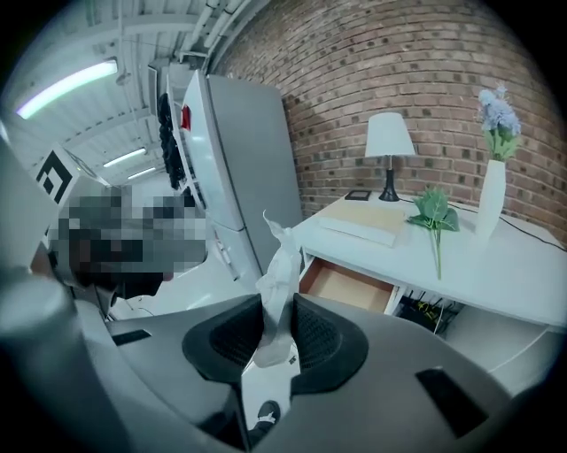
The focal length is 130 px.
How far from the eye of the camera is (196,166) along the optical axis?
2.558ft

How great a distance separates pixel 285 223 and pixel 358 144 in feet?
2.191

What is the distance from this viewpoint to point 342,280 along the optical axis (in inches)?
18.55

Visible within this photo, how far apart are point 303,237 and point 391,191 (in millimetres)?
478

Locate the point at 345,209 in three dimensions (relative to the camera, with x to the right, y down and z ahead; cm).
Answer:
(20.2, -5.8, 40.3)

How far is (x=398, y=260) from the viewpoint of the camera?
0.225 meters

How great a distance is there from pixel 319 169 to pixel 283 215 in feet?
1.307

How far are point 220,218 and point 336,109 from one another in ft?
3.168

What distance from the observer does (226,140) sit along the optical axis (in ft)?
1.781

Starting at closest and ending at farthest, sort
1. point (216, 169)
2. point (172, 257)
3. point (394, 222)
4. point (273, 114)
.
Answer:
1. point (172, 257)
2. point (394, 222)
3. point (216, 169)
4. point (273, 114)

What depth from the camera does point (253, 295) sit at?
101 millimetres

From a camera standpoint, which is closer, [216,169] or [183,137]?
[216,169]

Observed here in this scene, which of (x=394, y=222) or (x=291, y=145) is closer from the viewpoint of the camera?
(x=394, y=222)

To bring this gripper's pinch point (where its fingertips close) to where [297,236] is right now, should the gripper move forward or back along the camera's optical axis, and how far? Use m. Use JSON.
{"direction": "forward", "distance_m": 0.300}

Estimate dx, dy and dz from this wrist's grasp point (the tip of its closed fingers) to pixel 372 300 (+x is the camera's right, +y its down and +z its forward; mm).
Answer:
(312, 194, 262)

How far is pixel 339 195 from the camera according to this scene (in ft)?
2.731

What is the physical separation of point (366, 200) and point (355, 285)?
0.373 meters

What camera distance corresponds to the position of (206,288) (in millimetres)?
1250

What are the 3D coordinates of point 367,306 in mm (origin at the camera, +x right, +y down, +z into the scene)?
(285, 265, 366)

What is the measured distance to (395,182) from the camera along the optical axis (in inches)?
22.09

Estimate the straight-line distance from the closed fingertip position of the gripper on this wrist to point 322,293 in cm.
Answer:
45.0

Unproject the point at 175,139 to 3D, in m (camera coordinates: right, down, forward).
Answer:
(-0.805, -0.669, 0.752)

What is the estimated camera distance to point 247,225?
720mm

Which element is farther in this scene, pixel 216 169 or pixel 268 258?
pixel 268 258

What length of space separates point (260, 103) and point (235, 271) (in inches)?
53.23

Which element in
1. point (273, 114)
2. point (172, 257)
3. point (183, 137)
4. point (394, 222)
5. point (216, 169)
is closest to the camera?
point (172, 257)

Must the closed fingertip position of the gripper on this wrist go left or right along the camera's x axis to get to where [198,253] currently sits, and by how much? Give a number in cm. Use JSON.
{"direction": "left", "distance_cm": 7.6}
